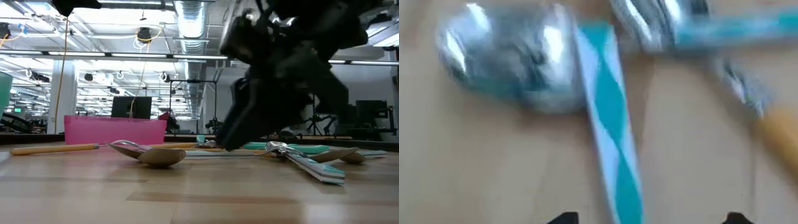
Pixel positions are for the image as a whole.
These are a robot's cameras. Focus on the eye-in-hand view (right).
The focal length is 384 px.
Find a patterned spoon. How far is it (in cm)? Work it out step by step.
Pixel: (615, 162)
Opposite edges: (608, 203), (640, 197)
Size in the image = √((640 - 608)² + (203 - 197)²) = 33 px
Real size ≈ 1.0 cm
Distance = focal length × real size / size in the image = 384 × 1.0 / 33 = 11.6 cm
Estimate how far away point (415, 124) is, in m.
0.135
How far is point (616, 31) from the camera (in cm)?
16.1
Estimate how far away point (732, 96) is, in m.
0.157
